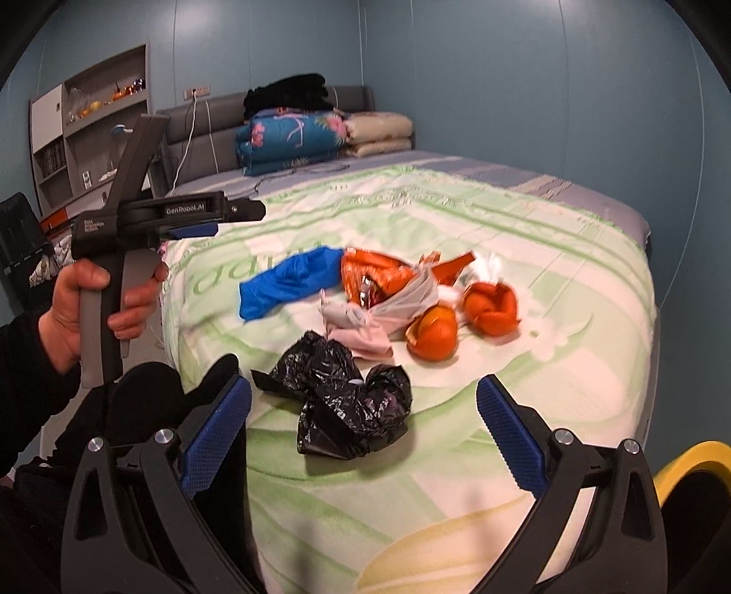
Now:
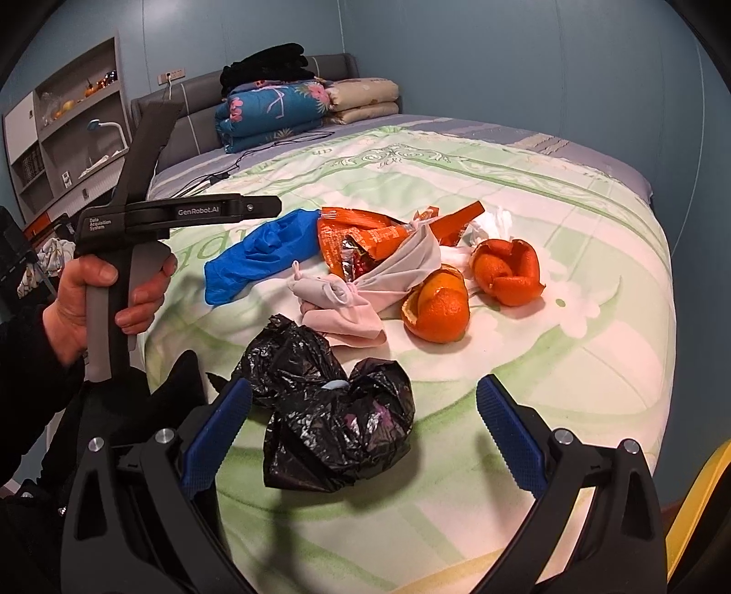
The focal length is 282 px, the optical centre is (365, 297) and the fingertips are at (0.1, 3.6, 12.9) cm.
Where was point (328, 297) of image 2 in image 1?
[351, 319]
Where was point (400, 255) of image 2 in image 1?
[407, 291]
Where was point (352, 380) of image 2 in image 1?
[369, 378]
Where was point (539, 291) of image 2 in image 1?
[515, 325]
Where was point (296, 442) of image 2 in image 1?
[326, 420]
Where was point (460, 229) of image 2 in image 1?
[456, 272]
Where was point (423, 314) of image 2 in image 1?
[421, 337]
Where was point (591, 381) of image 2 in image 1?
[553, 394]
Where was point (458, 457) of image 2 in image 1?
[443, 440]
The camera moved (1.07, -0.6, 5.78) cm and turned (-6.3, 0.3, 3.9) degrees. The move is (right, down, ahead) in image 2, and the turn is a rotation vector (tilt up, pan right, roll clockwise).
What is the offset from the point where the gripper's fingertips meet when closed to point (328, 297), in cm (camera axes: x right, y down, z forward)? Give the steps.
Match in image 1: (351, 319)
Lens distortion: small
Corrected for the turn = (351, 319) rotated by (6.3, -0.3, -3.9) degrees = (350, 289)
Parallax in x = 350 − 328 = 22 px
Pixels from centre = 350 − 365 = -15 px
Depth = (focal length × move right − pixels from centre × move ahead) ÷ parallax = (282 × 1.07 − (-15) × 5.78) ÷ 22 = (301.74 − (-86.7)) ÷ 22 = 388.44 ÷ 22 = 17.7 cm
Right of the camera = (x − centre x) × depth ÷ focal length = (328 − 365) × 17.7 ÷ 282 = -2.3 cm
Down from the camera = (y − centre y) × depth ÷ focal length = (297 − 297) × 17.7 ÷ 282 = 0.0 cm
Offset = (right, down, depth) − fingertips = (-2.3, 0.0, 17.7) − (0.1, 3.6, 12.9) = (-2.4, -3.6, 4.8) cm
Is that point where the fingertips would close? no
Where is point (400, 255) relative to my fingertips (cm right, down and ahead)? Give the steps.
Match in image 1: (407, 291)
Lens distortion: small
Corrected for the turn = (407, 291) rotated by (6.3, -0.3, -3.9) degrees = (404, 257)
Parallax in x = 404 − 400 = 4 px, too small to triangulate
Estimated depth ≈ 20.0 cm
Right of the camera = (x − centre x) × depth ÷ focal length = (400 − 365) × 20.0 ÷ 282 = 2.5 cm
Down from the camera = (y − centre y) × depth ÷ focal length = (255 − 297) × 20.0 ÷ 282 = -3.0 cm
Offset = (right, down, depth) − fingertips = (2.5, -3.0, 20.0) − (0.1, 3.6, 12.9) = (2.4, -6.6, 7.1) cm
Is that point where the fingertips would close? no
